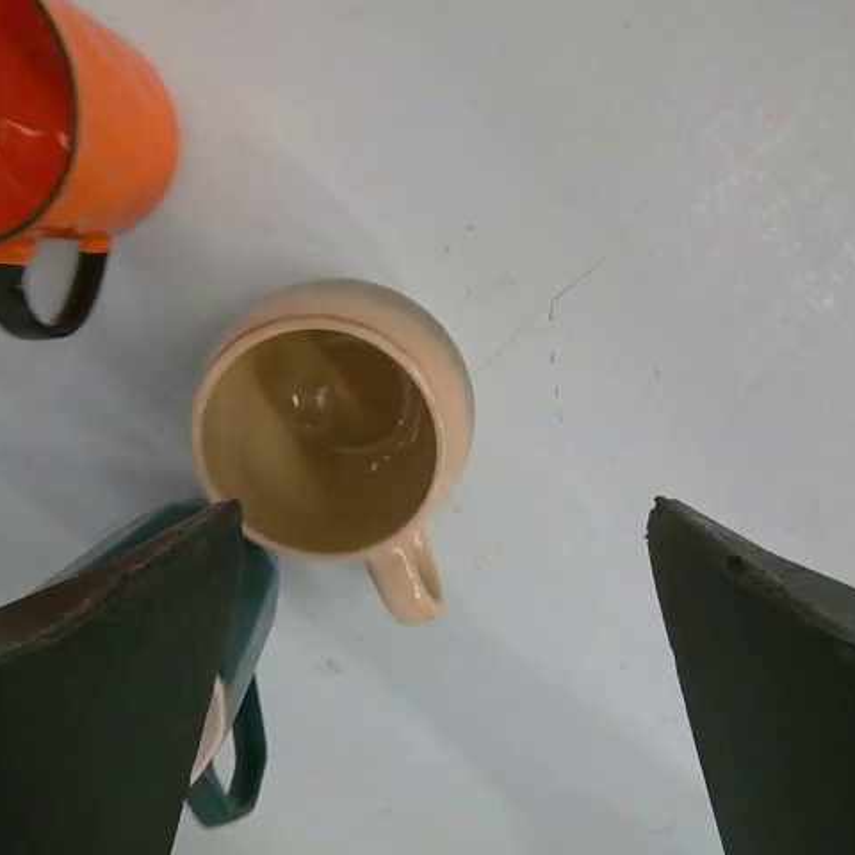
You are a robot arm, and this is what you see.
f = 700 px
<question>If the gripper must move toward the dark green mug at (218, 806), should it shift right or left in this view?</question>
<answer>left</answer>
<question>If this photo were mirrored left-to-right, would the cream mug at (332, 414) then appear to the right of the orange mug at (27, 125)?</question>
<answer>no</answer>
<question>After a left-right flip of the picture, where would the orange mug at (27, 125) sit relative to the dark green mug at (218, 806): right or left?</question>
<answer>right</answer>
